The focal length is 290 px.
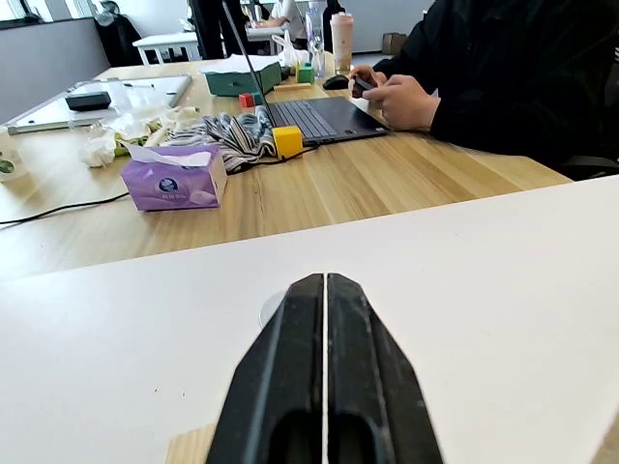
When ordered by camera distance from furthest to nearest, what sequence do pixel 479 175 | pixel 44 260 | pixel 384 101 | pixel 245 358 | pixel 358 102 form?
pixel 358 102 > pixel 384 101 > pixel 479 175 > pixel 44 260 > pixel 245 358

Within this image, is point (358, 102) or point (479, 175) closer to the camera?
point (479, 175)

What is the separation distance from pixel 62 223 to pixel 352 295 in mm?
495

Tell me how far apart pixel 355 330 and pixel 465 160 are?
535 mm

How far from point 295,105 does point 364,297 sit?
775 millimetres

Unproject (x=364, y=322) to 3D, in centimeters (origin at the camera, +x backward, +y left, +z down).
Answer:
(-6.8, -1.1, 1.6)

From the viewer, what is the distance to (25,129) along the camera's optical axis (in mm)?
689

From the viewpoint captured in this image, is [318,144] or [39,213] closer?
[39,213]

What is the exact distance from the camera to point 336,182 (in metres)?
0.47

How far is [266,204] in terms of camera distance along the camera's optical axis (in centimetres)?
42.7

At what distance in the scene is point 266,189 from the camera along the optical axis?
0.46 m

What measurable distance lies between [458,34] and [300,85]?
18.14 inches

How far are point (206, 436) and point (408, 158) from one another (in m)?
0.50

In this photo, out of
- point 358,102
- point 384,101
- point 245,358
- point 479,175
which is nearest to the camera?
point 245,358

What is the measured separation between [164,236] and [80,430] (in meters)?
0.23

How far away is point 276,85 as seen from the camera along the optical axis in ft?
3.05

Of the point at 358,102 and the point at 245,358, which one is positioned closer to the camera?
the point at 245,358

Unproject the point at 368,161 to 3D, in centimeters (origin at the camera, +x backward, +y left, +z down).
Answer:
(-51.7, -8.9, -16.2)

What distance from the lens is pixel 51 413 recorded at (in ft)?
0.69

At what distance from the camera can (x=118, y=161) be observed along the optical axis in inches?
21.36

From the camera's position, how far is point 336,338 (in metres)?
0.06

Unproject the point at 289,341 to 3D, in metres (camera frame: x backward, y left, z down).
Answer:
(-0.064, 0.006, 0.019)

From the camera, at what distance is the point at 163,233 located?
15.08 inches
